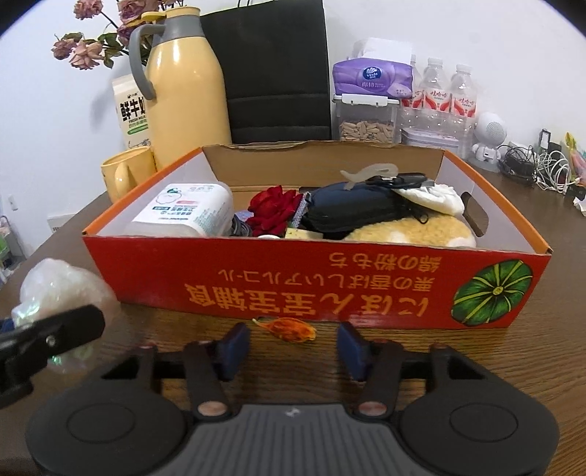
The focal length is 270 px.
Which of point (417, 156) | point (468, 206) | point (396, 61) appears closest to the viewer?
point (468, 206)

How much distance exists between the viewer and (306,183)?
347mm

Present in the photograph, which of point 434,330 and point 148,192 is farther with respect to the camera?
point 148,192

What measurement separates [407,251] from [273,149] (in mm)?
254

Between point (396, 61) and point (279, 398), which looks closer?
point (279, 398)

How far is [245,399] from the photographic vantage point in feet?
0.450

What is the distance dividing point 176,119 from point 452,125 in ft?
1.714

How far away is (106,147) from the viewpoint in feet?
2.060

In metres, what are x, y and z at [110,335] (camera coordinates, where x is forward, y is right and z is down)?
(0.173, -0.144, 0.056)

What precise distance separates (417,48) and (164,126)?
51.5 cm

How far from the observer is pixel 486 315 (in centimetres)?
14.7

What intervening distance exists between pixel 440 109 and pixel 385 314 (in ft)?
1.643

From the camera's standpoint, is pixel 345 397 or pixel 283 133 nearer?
pixel 345 397

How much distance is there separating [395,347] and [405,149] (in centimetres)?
28.4

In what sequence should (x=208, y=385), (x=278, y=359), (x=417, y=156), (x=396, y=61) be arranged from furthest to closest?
(x=396, y=61), (x=417, y=156), (x=278, y=359), (x=208, y=385)

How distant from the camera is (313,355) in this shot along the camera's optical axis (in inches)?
6.24

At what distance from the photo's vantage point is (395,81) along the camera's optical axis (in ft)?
1.127

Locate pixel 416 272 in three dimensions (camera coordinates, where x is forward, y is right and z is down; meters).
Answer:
(0.134, 0.065, 0.005)

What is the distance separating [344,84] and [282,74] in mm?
111

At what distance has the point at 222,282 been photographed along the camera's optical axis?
159mm

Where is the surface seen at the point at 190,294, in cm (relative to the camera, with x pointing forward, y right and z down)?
(17.2, -6.9, 2.0)

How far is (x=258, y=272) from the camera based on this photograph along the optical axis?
14.9cm

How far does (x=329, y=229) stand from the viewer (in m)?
0.187
